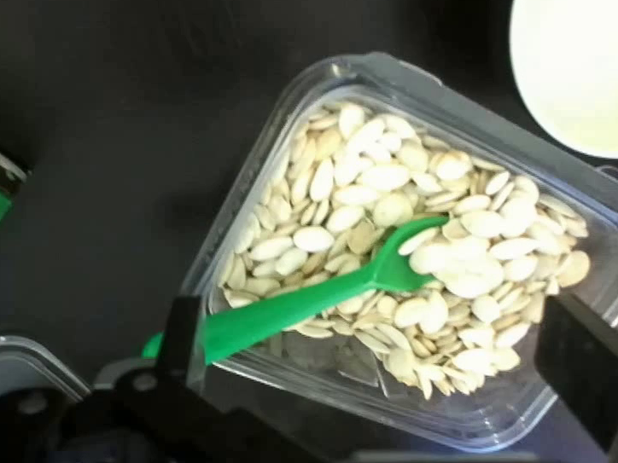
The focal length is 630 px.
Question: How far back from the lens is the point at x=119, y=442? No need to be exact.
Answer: 0.11 m

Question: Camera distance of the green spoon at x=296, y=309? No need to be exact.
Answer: 0.25 m

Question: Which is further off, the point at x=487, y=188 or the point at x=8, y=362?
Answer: the point at x=8, y=362

